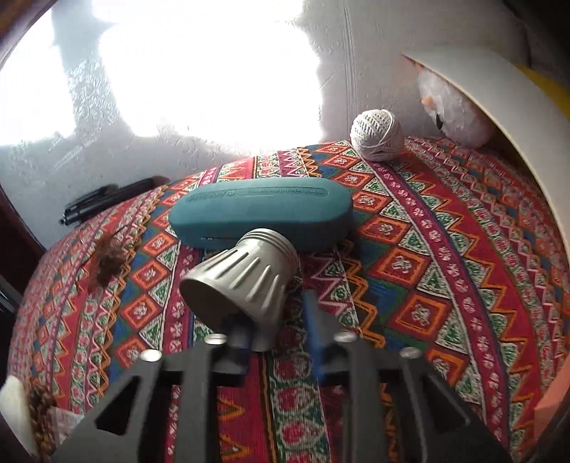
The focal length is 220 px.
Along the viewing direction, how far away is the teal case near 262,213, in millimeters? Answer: 147 mm.
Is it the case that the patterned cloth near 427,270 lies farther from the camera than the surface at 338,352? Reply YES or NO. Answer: YES.
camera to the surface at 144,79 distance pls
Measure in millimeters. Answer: 244 mm.
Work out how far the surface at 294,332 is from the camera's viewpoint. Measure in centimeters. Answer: 12.6 cm.
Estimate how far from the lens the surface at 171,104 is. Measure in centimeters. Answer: 29.5 cm.
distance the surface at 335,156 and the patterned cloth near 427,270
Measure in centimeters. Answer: 18.0 cm.
